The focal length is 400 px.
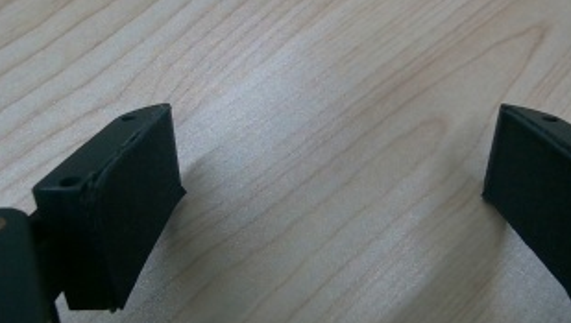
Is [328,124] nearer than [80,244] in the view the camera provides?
No

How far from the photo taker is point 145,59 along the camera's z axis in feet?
0.40

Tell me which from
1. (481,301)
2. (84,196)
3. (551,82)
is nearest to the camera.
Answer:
(84,196)

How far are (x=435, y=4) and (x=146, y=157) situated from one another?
0.337 feet

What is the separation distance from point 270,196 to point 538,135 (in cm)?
6.3

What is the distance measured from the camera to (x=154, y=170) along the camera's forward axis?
84mm

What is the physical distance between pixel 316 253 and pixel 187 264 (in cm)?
3.2

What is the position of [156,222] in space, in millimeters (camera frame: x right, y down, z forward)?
(-27, 13, 87)

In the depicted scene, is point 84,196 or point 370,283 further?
point 370,283

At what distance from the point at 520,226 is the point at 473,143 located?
0.03m

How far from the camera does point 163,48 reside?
0.408ft

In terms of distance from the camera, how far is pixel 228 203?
0.346 ft

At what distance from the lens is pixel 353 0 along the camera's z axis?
0.423 feet

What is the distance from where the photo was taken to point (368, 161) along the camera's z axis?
4.25 inches

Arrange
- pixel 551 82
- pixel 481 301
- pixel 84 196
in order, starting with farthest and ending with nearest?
pixel 551 82
pixel 481 301
pixel 84 196

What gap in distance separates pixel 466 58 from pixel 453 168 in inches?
1.48

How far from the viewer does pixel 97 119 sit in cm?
11.6

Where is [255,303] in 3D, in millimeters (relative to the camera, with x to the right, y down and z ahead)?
(-7, 33, 96)

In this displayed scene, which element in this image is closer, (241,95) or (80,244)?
(80,244)

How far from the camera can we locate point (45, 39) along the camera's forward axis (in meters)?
0.13

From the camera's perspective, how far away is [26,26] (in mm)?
130

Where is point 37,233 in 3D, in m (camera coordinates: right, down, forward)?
(-0.041, 0.012, 0.069)

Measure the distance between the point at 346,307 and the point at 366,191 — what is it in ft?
0.10
